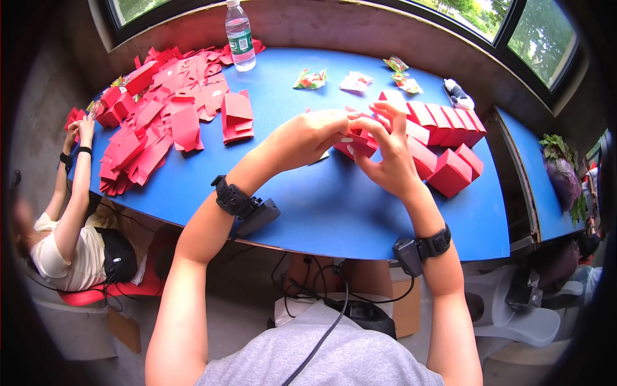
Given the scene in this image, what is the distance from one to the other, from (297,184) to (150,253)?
2.621 ft

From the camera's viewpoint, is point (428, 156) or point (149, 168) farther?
point (149, 168)

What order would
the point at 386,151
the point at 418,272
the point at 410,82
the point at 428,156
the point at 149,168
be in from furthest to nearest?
the point at 410,82, the point at 149,168, the point at 428,156, the point at 418,272, the point at 386,151

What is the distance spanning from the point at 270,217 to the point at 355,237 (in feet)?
0.46

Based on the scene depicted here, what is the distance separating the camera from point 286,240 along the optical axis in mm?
307

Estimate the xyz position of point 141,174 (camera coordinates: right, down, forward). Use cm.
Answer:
(-36.5, -1.8, 31.0)

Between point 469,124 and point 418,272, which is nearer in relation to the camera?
point 418,272

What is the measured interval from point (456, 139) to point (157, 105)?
0.74m

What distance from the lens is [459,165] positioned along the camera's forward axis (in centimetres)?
28.8

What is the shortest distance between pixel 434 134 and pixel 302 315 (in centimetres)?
49.7

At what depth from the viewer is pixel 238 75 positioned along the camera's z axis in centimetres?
47.7

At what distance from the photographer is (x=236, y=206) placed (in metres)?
0.25

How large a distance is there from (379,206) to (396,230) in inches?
2.08

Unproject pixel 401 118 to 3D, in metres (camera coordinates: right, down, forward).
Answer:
(0.119, -0.085, 0.234)

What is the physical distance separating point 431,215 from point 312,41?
23.95 inches

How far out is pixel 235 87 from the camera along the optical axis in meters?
0.45

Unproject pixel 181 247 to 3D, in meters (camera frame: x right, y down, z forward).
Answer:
(-0.203, 0.099, 0.250)

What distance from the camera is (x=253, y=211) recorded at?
0.888 ft

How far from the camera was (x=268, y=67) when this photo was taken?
0.49 metres

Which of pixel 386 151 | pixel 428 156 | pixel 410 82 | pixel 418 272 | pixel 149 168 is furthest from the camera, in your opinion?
pixel 410 82

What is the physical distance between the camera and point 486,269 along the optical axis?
3.121 ft

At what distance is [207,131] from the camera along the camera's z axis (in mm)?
388

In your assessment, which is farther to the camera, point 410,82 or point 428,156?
point 410,82
